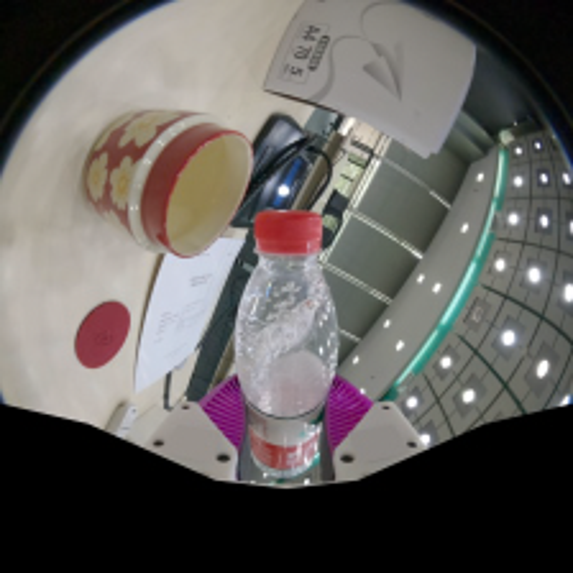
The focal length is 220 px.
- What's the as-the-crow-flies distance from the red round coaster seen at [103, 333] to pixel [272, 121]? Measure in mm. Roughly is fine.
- Close to 350 millimetres.
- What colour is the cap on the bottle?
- Red
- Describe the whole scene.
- A gripper holds a clear plastic bottle over a pale table, seen through a round fisheye view. On the table are a flowered cup, a flat round disc, a printed sheet of paper and a white package marked A4. An indoor ceiling with many lights is visible to the right.
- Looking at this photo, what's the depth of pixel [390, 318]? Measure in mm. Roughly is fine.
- 4435 millimetres, roughly.
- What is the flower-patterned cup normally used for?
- It is normally used for holding drinks.
